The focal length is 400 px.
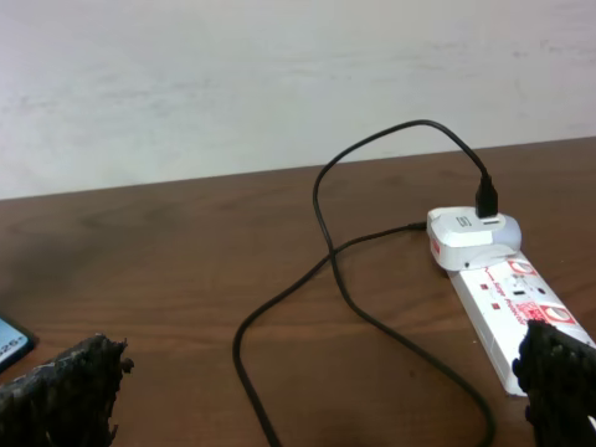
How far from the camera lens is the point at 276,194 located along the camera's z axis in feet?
1.811

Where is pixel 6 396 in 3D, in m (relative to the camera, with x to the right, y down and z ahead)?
(-0.049, 0.029, 0.068)

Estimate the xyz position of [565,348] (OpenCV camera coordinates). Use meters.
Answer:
(0.054, 0.025, 0.079)

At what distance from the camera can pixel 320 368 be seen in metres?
0.297

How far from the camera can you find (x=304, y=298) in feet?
1.194

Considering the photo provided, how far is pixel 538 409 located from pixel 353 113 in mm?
522

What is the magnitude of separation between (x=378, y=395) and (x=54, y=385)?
0.778 ft

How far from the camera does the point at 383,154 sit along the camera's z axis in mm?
601

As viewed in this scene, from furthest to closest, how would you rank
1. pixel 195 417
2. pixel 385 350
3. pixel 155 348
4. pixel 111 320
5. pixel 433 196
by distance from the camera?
pixel 433 196
pixel 111 320
pixel 155 348
pixel 385 350
pixel 195 417

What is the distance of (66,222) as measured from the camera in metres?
0.566

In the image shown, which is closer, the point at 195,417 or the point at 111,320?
the point at 195,417

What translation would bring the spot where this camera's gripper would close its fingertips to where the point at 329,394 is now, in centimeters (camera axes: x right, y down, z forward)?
(2.0, 8.3, 18.3)

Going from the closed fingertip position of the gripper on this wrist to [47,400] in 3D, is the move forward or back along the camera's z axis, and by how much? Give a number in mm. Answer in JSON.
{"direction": "back", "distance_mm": 24}

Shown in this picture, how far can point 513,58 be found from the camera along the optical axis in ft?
1.729

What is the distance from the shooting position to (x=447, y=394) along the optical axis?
263 mm

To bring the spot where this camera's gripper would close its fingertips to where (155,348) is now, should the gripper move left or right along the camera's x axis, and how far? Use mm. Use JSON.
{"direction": "left", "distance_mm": 120}

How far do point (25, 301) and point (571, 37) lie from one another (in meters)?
0.723

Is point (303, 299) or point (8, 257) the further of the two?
point (8, 257)

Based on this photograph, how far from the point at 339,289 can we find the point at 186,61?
374mm

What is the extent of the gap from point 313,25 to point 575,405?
0.527m

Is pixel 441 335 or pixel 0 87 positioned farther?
pixel 0 87

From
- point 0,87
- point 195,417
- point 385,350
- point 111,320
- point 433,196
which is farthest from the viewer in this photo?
point 0,87

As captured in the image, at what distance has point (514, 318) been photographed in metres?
0.280

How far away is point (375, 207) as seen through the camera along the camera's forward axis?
483 mm

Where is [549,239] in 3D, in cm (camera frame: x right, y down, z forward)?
(24.8, 1.5, 38.8)

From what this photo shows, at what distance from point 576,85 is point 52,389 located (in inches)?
26.41

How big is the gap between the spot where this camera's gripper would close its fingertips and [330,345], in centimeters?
22.9
